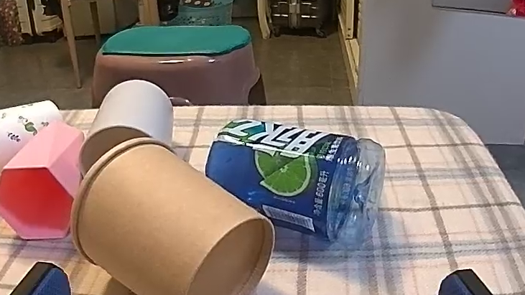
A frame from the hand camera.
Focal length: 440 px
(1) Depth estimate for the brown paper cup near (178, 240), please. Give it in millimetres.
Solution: 207 mm
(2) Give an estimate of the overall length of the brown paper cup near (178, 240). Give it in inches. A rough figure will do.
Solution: 5 in
